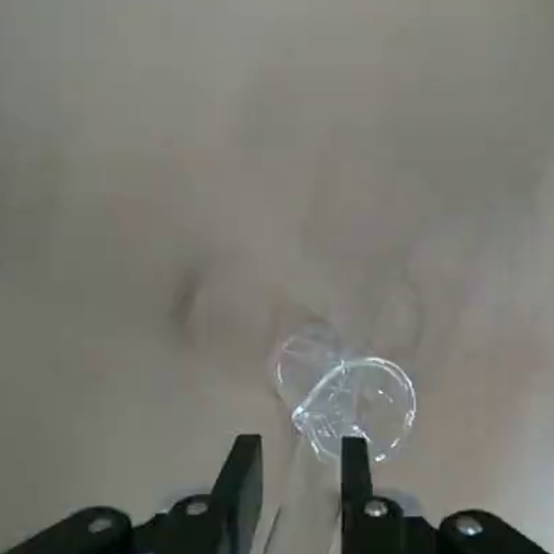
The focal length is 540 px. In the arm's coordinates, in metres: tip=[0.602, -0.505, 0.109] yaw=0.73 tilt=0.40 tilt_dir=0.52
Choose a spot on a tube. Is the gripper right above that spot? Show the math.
Tube: pixel (297, 533)
Going straight down, the gripper lands at: (233, 357)
Gap right in the picture ≈ 0.031 m
Gap up in the picture ≈ -0.106 m
Picture right, in the arm's axes = (cos(yaw), sin(yaw)) = (cos(0.73), sin(0.73)) = (0.745, 0.667)
Picture up, in the arm's axes = (-sin(yaw), cos(yaw)) = (-0.667, 0.745)
Move = gap right × picture right + gap up × picture up = 0.031 × (0.745, 0.667) + (-0.106) × (-0.667, 0.745) = (0.094, -0.058) m
New position = tip + move = (0.602, -0.505) + (0.094, -0.058) = (0.696, -0.563) m
Distance to move = √(0.094² + (-0.058)²) = 0.110 m
Lined up (within 0.02 m)? 0.110 ≥ 0.02, so no
